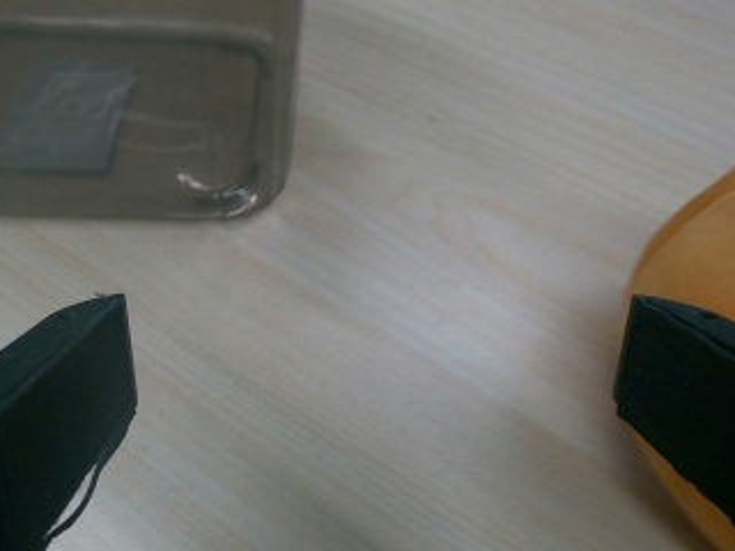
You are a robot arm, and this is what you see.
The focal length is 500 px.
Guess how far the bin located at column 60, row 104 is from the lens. About 0.218 metres from the camera.
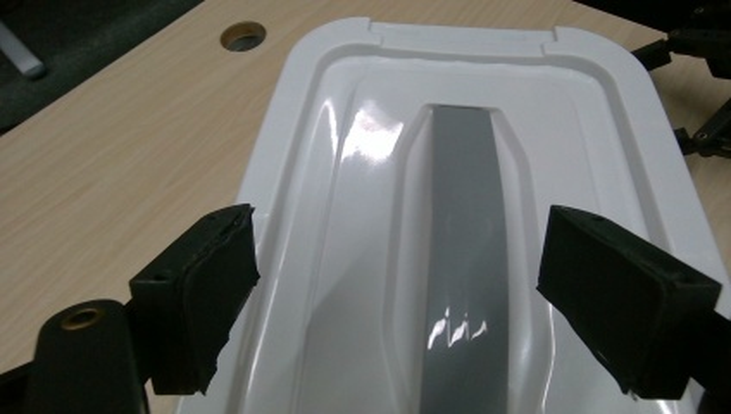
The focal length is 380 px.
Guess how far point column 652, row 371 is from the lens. About 0.068 metres from the camera.
